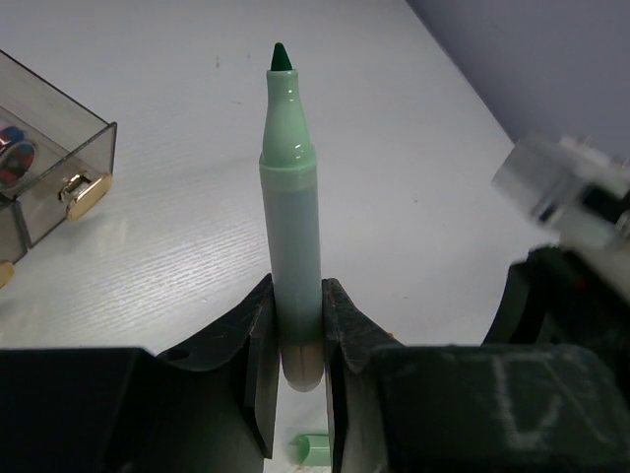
[INFO] more distant of the pale green marker at <290, 218> / the point at <402, 104>: point at <402, 104>
[INFO] camera-to-point at <611, 128> distance (cm): 59
[INFO] measured depth of the point at <546, 51> (cm): 62
[INFO] the point at <240, 17> depth value (cm): 46
[INFO] the point at <107, 169> camera depth (cm): 28
[INFO] closest between the point at <396, 420> and the point at <206, 230>: point at <396, 420>
[INFO] est. distance the point at <611, 128> to the pale green marker at <290, 218> (cm): 69
[INFO] the point at <107, 169> to the point at <402, 104> dist (cm): 40
